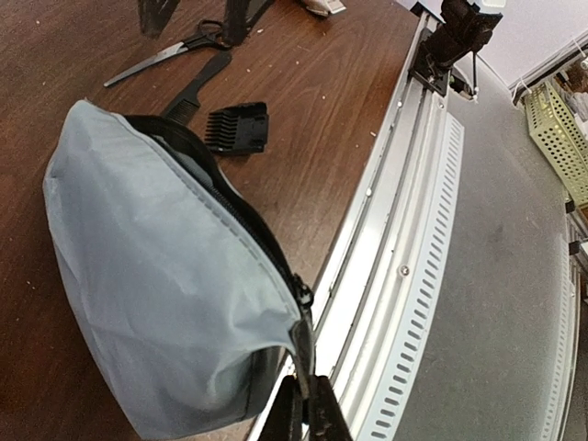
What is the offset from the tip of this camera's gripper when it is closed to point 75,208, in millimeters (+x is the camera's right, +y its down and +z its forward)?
(-97, -62, 13)

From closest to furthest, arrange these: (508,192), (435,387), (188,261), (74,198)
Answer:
(188,261), (74,198), (435,387), (508,192)

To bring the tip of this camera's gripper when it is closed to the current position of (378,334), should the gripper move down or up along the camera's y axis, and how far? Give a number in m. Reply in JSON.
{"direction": "down", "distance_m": 0.040}

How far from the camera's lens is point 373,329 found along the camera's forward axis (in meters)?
0.257

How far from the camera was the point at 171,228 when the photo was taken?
0.085m

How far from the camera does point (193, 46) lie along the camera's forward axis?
10.56 inches

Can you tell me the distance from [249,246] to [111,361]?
7.8cm

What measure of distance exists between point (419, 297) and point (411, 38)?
0.451 meters

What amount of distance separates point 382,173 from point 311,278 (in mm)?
143

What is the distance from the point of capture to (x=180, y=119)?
9.59 inches

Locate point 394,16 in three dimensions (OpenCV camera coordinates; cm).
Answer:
(17.2, -39.6, 46.6)

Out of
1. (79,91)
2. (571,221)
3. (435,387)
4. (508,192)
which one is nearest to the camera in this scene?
(79,91)

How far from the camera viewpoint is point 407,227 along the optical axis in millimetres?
305

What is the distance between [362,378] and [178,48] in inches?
14.12

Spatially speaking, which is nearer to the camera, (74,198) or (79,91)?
(74,198)

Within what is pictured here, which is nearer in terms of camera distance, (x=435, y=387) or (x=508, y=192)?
(x=435, y=387)

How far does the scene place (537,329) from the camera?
36.2 centimetres

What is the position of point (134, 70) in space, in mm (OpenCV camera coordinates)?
(-159, -151, 238)

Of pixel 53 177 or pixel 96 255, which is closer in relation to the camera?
pixel 96 255

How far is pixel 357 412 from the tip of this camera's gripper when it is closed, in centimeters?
17.4

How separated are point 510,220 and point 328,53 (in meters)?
0.355

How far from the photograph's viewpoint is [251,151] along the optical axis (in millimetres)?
246

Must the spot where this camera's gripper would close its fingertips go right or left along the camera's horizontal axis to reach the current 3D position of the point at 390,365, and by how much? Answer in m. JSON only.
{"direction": "right", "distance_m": 0.078}

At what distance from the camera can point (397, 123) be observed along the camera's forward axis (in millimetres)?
354

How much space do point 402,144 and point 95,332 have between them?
0.346m

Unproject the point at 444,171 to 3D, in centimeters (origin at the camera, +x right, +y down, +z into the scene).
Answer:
(18.0, -7.4, 35.9)

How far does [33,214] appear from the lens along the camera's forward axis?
0.174 m
